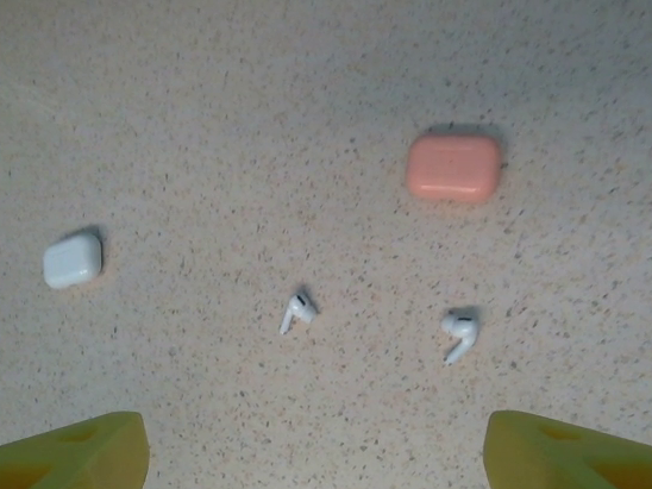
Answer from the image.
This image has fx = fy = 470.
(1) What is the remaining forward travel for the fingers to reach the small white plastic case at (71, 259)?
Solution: 0.299 metres along the approach axis.
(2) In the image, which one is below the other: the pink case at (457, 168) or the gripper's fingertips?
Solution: The gripper's fingertips appear below the pink case at (457, 168) in the image.
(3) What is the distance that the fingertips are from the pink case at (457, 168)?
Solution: That's about 0.244 metres.
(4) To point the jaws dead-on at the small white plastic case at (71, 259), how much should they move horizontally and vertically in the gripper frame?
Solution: Go 0.211 metres left and 0.108 metres down.
